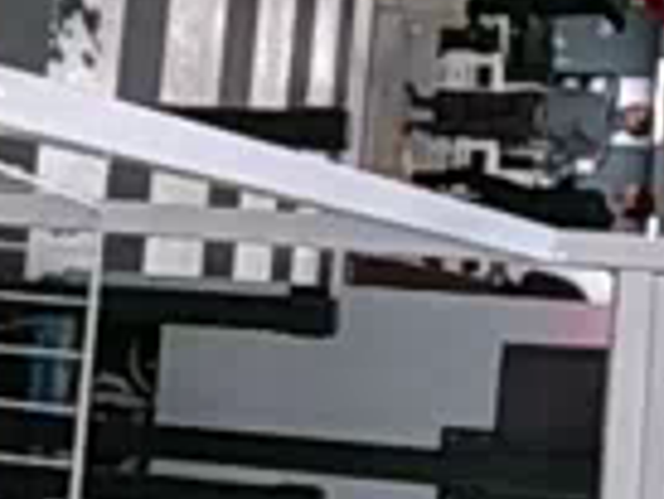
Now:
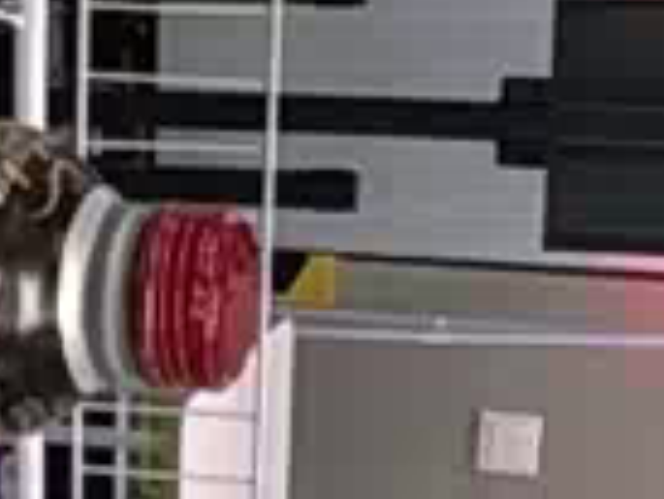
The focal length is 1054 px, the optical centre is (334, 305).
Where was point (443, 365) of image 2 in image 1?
out of view
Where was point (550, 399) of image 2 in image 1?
out of view
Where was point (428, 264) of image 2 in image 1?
out of view
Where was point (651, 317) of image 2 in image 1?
out of view
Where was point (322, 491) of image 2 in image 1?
out of view
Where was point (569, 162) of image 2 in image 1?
out of view
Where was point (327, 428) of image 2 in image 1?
out of view
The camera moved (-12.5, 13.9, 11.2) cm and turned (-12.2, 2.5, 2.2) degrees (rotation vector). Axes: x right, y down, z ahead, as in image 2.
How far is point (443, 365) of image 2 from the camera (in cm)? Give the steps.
Same point in image 1: out of view, so can't triangulate
Estimated depth ≈ 210.7 cm
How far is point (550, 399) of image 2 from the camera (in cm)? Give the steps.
Same point in image 1: out of view, so can't triangulate
Estimated depth ≈ 206.9 cm
